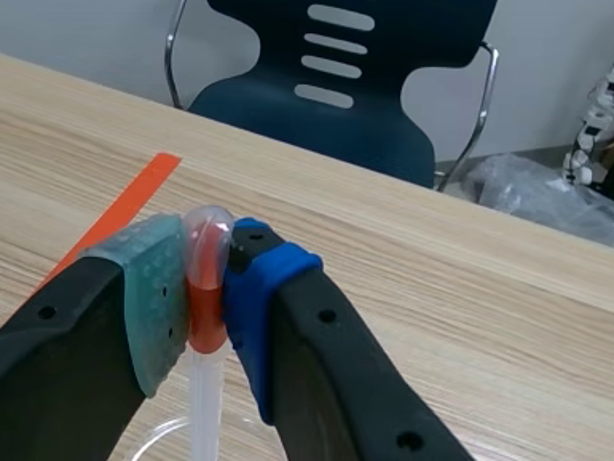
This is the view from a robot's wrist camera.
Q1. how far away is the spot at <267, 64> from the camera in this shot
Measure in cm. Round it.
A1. About 109 cm from the camera.

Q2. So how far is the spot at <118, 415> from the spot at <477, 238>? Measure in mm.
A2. Straight line: 409 mm.

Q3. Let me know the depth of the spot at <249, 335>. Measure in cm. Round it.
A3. Close to 10 cm.

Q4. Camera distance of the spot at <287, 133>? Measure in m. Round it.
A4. The camera is 1.02 m from the spot at <287, 133>.

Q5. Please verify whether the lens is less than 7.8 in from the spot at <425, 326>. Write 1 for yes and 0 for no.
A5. 0

